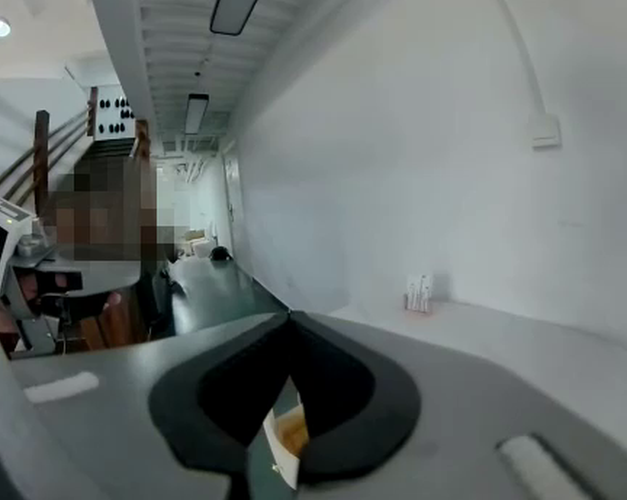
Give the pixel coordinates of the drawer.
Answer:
(286, 431)

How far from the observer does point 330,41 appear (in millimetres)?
930

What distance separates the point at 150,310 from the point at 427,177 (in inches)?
93.84

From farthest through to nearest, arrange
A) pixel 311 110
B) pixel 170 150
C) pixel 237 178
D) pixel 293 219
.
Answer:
pixel 170 150 > pixel 237 178 > pixel 293 219 > pixel 311 110

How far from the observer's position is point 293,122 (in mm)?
1455

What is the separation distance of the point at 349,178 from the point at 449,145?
562mm

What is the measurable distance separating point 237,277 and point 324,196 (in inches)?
97.74

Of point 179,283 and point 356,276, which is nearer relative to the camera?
point 356,276

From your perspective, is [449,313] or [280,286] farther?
[280,286]

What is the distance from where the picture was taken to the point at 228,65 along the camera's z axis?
158.5 cm

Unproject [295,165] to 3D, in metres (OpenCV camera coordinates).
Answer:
(-0.134, -0.643, 1.585)

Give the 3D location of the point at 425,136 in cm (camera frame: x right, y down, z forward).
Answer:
(45.3, -42.2, 74.0)

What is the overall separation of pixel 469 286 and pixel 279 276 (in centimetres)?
180.6

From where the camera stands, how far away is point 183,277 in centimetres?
340.6

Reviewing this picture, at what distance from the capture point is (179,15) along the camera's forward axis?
0.80m

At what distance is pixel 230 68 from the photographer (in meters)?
1.65

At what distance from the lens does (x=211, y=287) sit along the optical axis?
118.79 inches

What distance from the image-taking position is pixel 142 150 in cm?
199.0
